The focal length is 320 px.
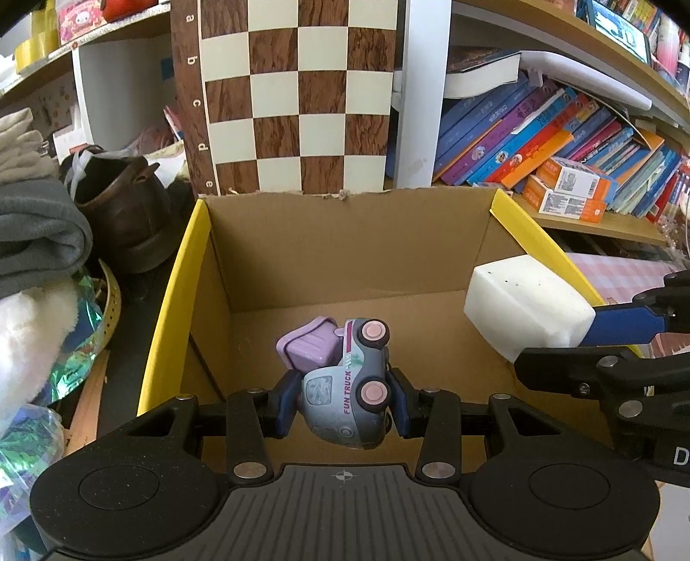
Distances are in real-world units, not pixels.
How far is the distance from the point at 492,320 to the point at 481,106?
355 millimetres

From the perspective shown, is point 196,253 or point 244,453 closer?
point 244,453

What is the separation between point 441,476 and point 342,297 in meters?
0.241

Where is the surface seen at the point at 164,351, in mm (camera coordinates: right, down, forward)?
(-76, 22, 118)

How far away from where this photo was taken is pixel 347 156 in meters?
0.211

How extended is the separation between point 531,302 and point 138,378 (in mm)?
251

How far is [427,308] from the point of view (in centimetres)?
29.8

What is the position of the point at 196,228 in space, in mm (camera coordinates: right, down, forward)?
(-92, -43, 180)

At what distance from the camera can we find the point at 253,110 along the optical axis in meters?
0.180

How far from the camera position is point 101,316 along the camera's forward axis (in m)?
0.196

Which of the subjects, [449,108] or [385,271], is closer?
[385,271]

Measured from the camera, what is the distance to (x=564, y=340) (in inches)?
4.28

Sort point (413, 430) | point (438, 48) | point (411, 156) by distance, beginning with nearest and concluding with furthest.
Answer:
point (413, 430)
point (438, 48)
point (411, 156)

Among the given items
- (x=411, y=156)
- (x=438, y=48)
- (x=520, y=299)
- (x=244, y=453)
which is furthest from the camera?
(x=411, y=156)

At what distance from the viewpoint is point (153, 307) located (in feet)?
0.767

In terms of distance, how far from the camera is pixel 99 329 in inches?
7.54

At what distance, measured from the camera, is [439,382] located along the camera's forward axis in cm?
24.0

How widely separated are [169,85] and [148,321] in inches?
19.83

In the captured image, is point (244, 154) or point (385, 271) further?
point (385, 271)

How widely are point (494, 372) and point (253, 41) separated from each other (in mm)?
307

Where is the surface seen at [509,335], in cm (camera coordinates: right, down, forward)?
(7.1, 1.6, 12.6)

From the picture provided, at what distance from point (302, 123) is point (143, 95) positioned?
443 mm

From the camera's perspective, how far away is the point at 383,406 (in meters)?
0.116
